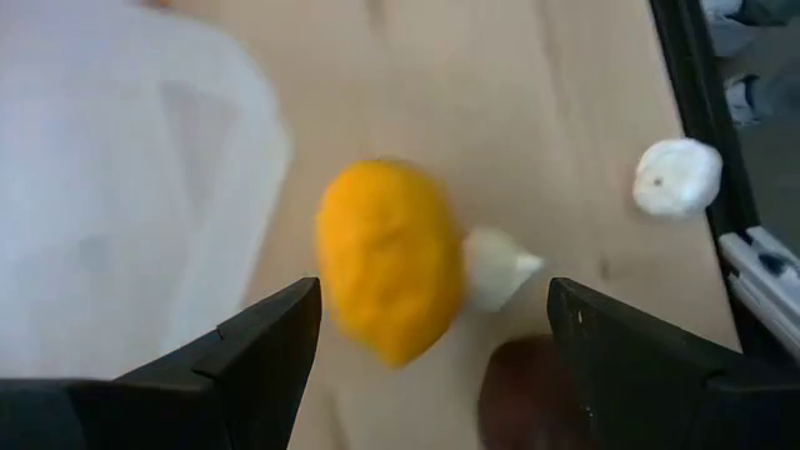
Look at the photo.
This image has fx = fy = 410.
If an object at the centre and the dark red fruit seen at (538, 394) were listed from left to right, would the dark red fruit seen at (538, 394) be listed before or after the centre object?
(A) before
(B) after
=> (B) after
Turning the picture a quarter turn clockwise, is the dark red fruit seen at (538, 394) then below or above the garlic bulb seen at (676, 178)?
(A) above
(B) below
=> (A) above
For someone standing behind the camera and facing the same way, is the garlic bulb seen at (676, 178) to their left or right of the garlic clove seen at (501, 265)?
(A) left
(B) right
=> (B) right
Which has less clearance from the photo's bottom edge, the garlic bulb seen at (676, 178) or the yellow lemon-like fruit seen at (389, 275)?
(A) the yellow lemon-like fruit
(B) the garlic bulb
=> (A) the yellow lemon-like fruit
